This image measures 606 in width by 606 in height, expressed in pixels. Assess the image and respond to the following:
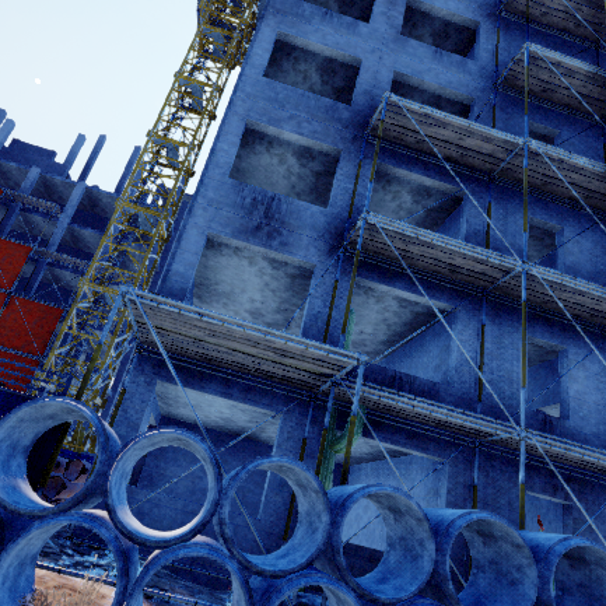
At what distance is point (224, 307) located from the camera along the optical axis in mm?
16432

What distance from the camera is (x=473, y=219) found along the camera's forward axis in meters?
13.7

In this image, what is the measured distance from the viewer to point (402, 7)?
55.4ft

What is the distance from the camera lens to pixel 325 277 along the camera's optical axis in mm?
11622

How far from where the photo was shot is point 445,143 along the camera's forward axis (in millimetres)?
13444

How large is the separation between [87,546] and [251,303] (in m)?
9.31

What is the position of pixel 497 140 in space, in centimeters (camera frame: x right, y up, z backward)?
(530, 444, -1308)

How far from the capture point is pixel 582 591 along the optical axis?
235 inches

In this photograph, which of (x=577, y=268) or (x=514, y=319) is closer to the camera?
(x=514, y=319)

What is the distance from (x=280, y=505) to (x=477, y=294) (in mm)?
7441

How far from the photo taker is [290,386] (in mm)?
10229

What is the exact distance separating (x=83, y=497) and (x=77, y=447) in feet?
50.0

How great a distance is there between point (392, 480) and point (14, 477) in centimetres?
1138

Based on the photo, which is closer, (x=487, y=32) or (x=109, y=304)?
(x=487, y=32)

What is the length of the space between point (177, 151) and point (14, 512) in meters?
25.6

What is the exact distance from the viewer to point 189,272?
35.2ft

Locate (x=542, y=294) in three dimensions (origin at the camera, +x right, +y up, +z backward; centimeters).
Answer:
(607, 18, -1205)

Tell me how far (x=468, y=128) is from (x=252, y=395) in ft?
30.5

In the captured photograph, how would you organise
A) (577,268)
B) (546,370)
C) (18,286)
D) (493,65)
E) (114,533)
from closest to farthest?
(114,533)
(577,268)
(546,370)
(493,65)
(18,286)

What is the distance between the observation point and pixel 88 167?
47.4 metres

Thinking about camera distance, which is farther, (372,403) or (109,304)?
(109,304)

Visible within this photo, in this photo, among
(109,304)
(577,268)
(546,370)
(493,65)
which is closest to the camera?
(577,268)

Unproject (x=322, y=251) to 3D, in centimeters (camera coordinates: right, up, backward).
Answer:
(47, 134, -1193)
